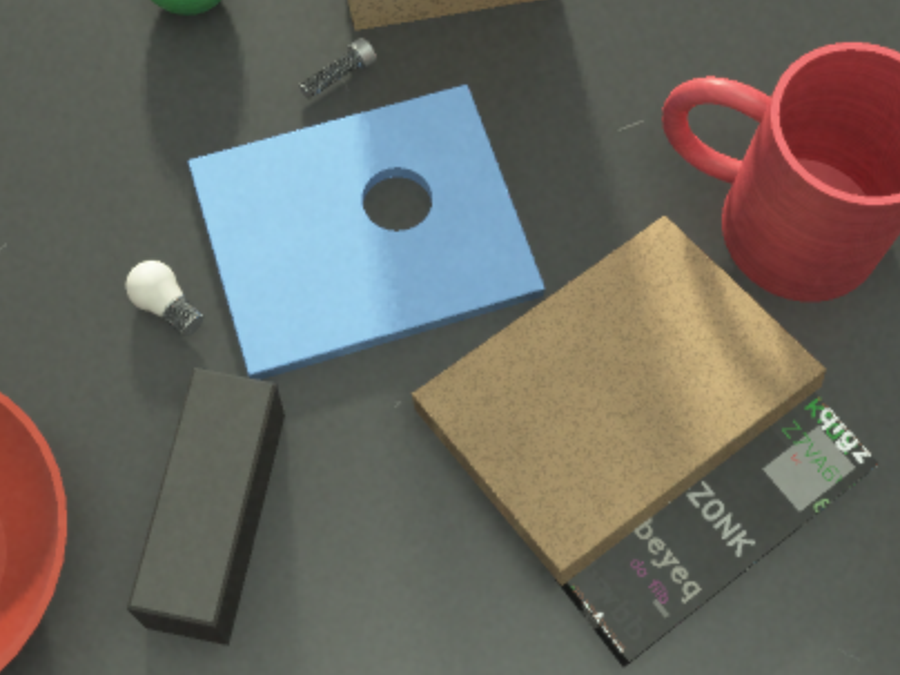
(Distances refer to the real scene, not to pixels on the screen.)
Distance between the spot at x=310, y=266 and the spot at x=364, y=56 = 3.9 in
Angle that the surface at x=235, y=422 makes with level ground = 0 degrees
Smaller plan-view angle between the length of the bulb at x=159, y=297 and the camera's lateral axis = 44 degrees
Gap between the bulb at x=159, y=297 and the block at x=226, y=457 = 1.0 in
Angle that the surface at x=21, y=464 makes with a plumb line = 35 degrees
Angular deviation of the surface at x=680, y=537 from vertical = 90 degrees
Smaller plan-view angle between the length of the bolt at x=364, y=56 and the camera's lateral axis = 38 degrees
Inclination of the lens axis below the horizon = 69 degrees
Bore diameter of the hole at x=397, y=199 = 1.2 in
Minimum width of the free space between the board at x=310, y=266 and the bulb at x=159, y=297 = 0.4 in
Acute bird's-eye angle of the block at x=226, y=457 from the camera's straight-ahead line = 7 degrees
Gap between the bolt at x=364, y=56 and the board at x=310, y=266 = 0.6 in
